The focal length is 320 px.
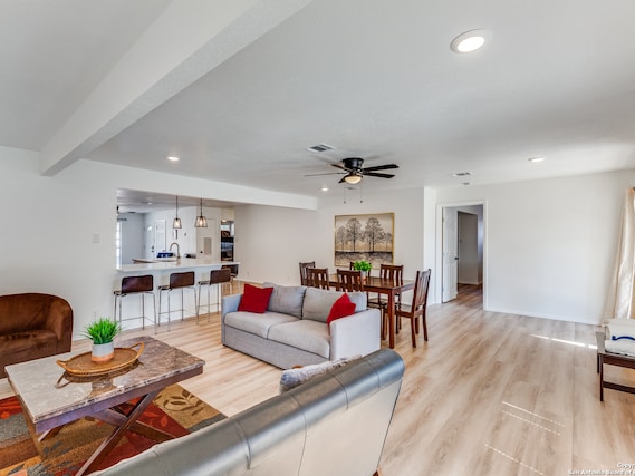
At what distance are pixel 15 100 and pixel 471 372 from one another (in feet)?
15.5

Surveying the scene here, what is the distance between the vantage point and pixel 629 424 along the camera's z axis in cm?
243

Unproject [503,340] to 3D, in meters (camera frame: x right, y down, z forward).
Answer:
(2.52, 1.39, 4.40)

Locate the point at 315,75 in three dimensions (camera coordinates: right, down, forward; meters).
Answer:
(-0.02, -1.05, 2.05)

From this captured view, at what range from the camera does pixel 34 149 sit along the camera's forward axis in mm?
3687

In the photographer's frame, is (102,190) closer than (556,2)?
No

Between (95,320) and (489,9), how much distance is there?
5136 millimetres

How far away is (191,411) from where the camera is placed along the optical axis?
8.09 feet

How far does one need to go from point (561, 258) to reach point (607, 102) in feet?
12.3

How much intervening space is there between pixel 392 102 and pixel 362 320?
2.02 m

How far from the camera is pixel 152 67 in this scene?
1602mm

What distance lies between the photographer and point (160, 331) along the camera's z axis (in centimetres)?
460

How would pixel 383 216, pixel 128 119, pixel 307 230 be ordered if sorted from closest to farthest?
pixel 128 119 < pixel 383 216 < pixel 307 230

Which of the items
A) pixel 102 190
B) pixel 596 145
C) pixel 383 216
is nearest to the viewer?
pixel 596 145

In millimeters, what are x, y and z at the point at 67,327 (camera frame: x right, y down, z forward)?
(-2403, 856, 2962)

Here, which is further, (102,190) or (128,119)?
(102,190)

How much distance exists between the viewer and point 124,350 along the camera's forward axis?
221cm

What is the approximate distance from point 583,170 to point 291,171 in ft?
14.4

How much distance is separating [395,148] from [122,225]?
35.6ft

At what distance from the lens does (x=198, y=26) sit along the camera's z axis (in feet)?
4.31

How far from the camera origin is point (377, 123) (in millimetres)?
2931

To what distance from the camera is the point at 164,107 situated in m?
2.52
